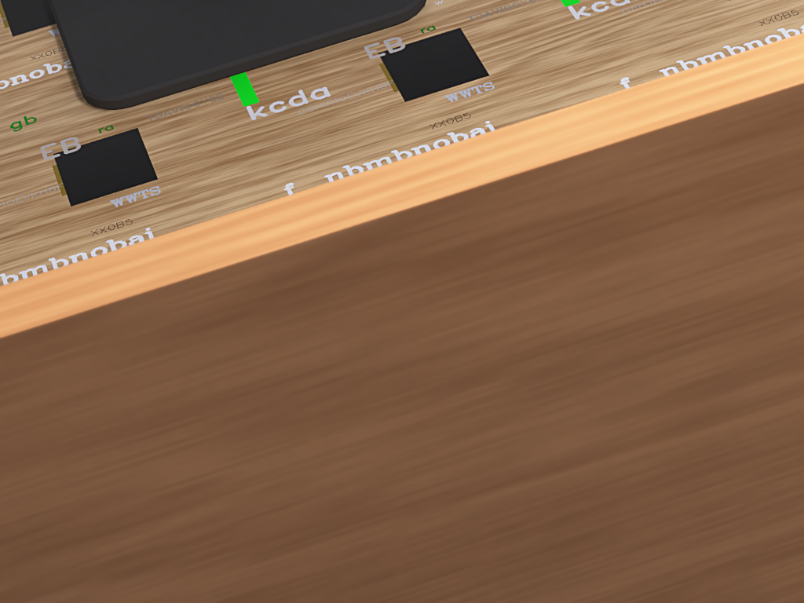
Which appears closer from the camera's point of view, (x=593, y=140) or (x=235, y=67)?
(x=593, y=140)

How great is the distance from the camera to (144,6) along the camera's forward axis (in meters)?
1.70

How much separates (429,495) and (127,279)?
0.11 meters

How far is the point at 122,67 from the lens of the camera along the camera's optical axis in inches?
65.03

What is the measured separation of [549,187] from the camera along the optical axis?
2.136ft

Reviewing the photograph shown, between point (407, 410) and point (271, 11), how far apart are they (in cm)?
102.0

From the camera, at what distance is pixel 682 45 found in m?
1.58

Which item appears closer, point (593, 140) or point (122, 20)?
point (593, 140)

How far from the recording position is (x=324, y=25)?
64.94 inches

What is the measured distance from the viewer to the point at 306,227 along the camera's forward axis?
0.64m

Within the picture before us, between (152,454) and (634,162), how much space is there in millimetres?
137

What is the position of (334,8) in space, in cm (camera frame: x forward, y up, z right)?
(166.3, 18.0, -4.1)

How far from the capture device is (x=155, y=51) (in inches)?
65.35

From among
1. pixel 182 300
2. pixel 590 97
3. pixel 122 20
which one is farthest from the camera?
pixel 122 20

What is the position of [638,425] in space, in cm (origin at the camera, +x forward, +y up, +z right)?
(70.3, -3.2, 6.1)

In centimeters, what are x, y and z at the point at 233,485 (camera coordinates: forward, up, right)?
(67.6, -4.6, -4.2)

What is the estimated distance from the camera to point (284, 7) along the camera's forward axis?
5.492ft

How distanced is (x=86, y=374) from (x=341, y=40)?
1019 millimetres

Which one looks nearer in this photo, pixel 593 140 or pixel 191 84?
pixel 593 140

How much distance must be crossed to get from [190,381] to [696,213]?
13.1 cm

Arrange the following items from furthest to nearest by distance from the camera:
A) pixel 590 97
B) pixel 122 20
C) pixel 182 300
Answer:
pixel 122 20, pixel 590 97, pixel 182 300

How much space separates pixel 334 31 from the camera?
5.392 ft

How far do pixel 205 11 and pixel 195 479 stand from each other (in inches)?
41.04
